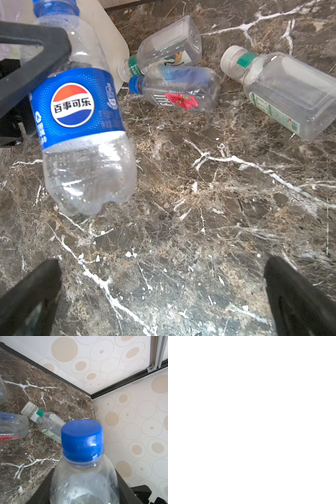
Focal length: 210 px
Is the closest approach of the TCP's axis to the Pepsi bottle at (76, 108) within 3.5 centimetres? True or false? False
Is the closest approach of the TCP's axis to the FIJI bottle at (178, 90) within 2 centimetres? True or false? False
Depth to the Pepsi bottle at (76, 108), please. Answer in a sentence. Along the camera's viewing axis, the Pepsi bottle at (76, 108) is 13.5 centimetres out.
